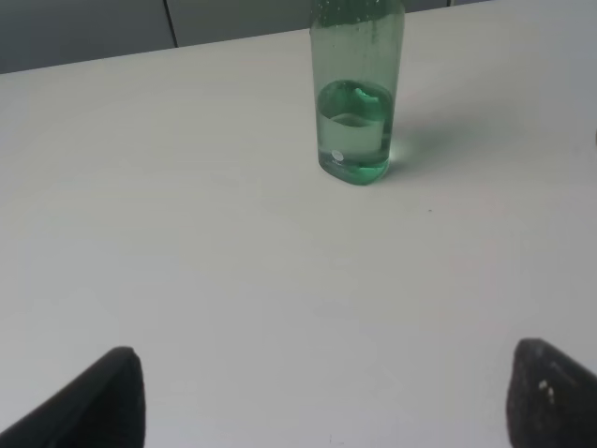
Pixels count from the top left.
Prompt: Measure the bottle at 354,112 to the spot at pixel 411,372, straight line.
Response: 203 mm

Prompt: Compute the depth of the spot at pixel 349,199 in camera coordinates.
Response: 497 mm

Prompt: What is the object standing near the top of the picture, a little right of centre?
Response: A glass bottle with liquid inside

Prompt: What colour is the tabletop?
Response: Off-white

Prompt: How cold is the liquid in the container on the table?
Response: I can't tell its temperature from a photo.

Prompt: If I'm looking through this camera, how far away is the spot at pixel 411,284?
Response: 431 mm

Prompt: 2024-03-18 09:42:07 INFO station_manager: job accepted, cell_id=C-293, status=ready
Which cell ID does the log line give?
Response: The log line gives the cell ID as C-293.

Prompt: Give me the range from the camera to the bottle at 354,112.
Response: 453 mm

